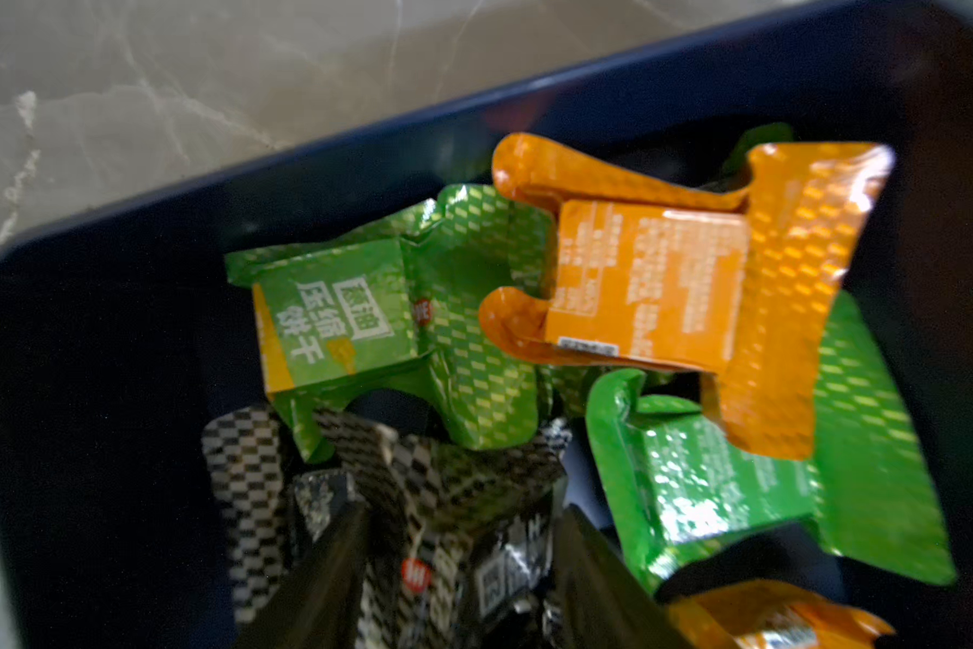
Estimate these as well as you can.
The gripper is lined up with the green packet at x=336, y=317 once it moves 1.2 inches left and 1.8 inches up.
Pointing the TCP at the orange packet at x=664, y=272 means moving it in the image up.
The black packet at x=437, y=486 is at a depth of 3.2 inches.
Measured at the fingertips, my distance to the dark blue box at x=97, y=339 is 3.8 inches.
Lining up the fingers on the black packet at x=437, y=486 means moving them 0.1 inches left and 0.8 inches up.
The arm's lateral step to align the jaws with the orange packet at x=664, y=272 is 1.8 inches right.
